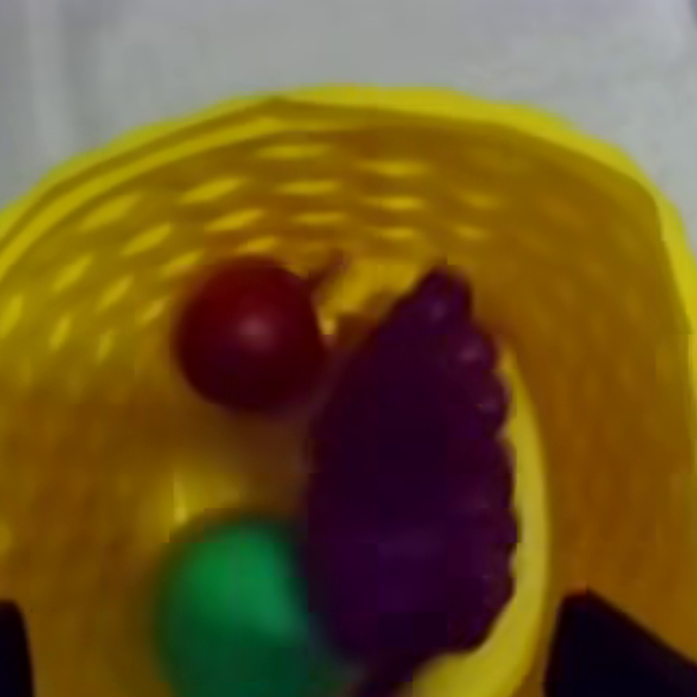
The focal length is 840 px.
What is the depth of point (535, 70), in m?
0.288
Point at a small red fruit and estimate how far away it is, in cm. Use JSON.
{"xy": [250, 335], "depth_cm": 25.8}
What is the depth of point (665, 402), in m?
0.190
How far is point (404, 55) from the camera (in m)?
0.299
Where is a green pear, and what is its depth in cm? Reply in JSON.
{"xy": [235, 641], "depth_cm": 24.0}
